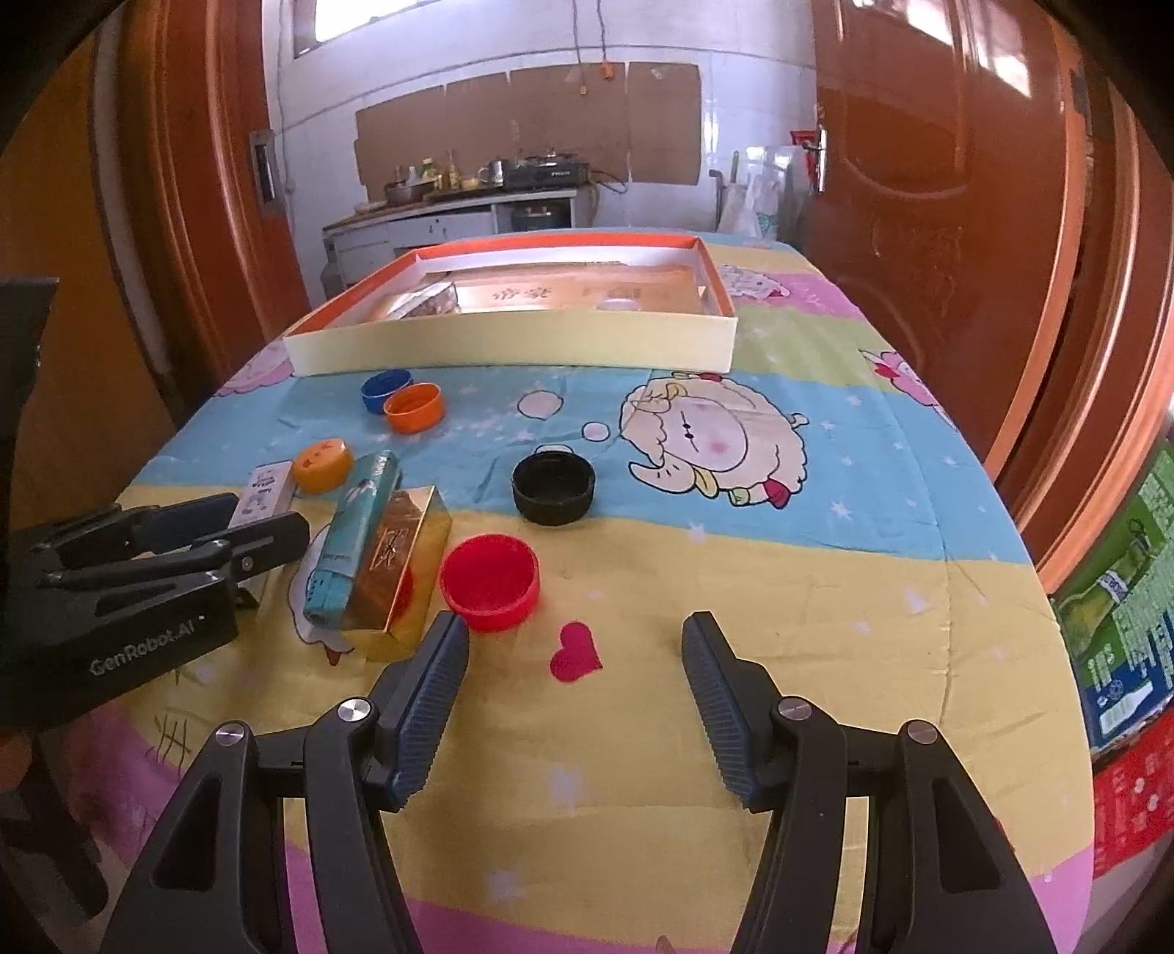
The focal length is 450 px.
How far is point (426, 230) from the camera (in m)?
1.574
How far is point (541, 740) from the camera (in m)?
0.104
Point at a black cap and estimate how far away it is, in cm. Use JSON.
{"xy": [552, 481], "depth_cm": 16.4}
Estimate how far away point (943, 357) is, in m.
0.464
